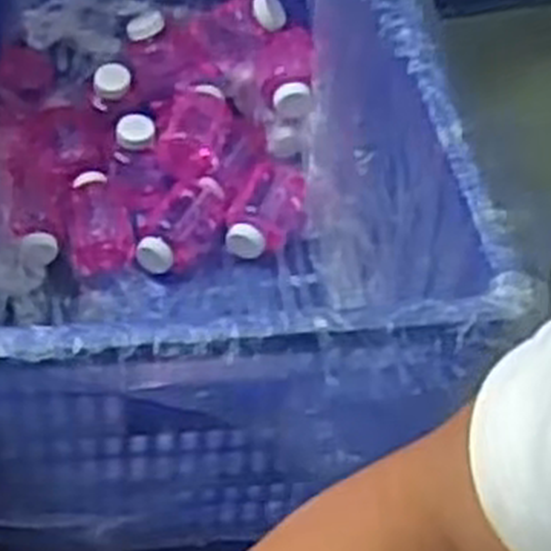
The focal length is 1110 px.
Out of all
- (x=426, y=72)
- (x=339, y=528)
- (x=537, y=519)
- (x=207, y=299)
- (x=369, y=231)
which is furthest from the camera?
(x=207, y=299)

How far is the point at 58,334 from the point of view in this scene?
582mm

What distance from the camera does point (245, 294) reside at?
3.197 feet

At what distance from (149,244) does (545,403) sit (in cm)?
68.7

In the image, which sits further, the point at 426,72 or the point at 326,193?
the point at 326,193

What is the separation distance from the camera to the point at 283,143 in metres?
1.04

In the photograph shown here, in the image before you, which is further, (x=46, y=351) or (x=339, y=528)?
(x=46, y=351)

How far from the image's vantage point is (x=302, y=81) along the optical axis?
1001 mm

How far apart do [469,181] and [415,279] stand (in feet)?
0.33

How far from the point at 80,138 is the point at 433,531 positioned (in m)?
0.73

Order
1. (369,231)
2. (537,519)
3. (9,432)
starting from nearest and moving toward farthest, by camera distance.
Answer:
(537,519) → (9,432) → (369,231)

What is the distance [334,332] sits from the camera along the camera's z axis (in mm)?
609

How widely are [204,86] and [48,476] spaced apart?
426mm

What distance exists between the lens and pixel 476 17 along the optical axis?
213.2 centimetres

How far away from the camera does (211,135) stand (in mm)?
1001

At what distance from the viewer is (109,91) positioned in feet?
3.28

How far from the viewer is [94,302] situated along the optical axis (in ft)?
3.10

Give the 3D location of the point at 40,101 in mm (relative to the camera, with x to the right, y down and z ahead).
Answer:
(-217, -161, 1013)

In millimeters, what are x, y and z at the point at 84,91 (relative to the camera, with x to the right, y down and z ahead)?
(-178, -173, 1028)

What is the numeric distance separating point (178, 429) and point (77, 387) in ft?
0.28

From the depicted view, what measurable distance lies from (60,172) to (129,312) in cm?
14.6

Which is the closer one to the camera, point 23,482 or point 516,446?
point 516,446

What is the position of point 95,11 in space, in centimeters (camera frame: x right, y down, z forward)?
(-16.0, -23.6, 98.1)
